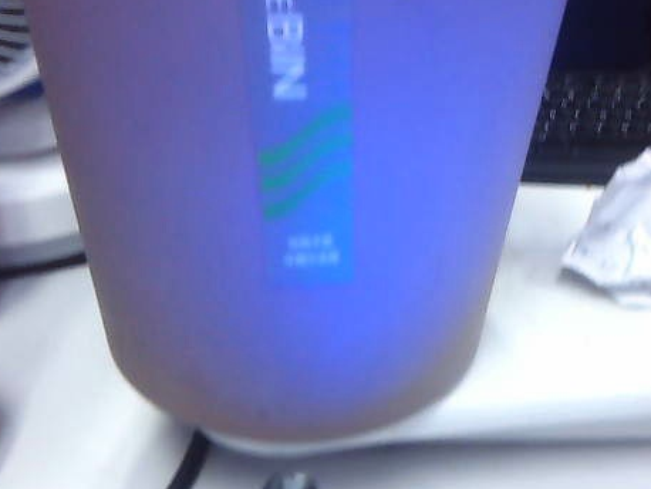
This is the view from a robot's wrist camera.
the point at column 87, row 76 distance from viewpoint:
16.8 cm
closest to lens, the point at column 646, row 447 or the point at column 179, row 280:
the point at column 179, row 280
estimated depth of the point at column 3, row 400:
32.0 cm
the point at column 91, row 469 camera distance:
28.1 cm
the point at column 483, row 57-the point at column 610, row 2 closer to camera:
the point at column 483, row 57
